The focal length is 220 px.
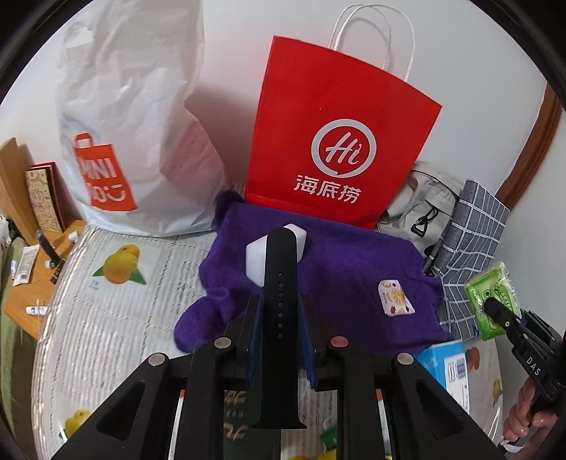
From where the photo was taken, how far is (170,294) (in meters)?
0.24

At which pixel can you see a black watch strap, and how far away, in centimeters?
(279, 269), 12.9 centimeters

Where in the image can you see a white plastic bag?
[134, 124]

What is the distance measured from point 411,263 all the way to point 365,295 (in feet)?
0.38

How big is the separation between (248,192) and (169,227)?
12.4cm

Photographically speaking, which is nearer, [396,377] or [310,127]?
[396,377]

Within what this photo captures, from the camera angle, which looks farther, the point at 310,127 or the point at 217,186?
the point at 217,186

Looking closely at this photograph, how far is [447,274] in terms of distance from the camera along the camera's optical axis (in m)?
0.33

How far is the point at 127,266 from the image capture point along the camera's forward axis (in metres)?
0.24

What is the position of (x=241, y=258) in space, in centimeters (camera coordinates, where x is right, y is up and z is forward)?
(-4.8, -1.6, 27.2)

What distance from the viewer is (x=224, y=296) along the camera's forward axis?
0.706 ft

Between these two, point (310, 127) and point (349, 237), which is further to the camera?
point (349, 237)

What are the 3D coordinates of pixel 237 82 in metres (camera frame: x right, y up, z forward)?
(-0.066, 0.256, 0.265)

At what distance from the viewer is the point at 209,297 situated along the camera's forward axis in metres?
0.21

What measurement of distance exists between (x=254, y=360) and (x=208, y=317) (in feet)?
0.47

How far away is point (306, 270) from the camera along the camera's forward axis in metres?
0.30

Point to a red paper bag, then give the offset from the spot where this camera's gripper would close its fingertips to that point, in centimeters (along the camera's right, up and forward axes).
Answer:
(336,142), offset (6.9, 16.1, 10.6)

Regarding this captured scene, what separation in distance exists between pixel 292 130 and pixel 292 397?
9.94 inches

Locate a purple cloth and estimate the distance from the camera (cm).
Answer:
(354,269), 32.7 cm

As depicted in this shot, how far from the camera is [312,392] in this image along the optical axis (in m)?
0.21

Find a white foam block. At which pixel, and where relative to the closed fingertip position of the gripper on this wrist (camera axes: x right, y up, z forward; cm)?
(255,258), offset (-2.6, 2.1, 11.1)

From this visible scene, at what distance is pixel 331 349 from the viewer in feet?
0.23

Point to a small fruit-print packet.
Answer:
(394, 297)
